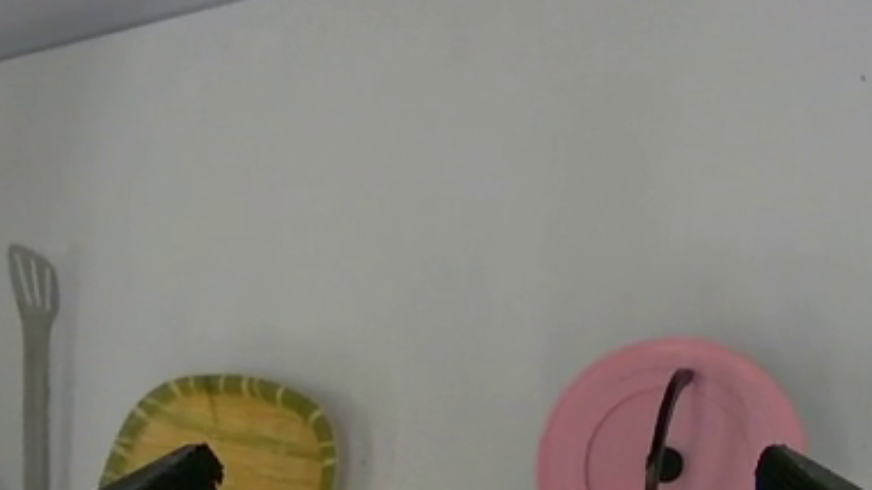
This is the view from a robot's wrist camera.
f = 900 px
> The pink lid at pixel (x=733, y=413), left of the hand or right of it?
right
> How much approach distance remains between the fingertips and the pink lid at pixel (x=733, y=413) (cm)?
14.9
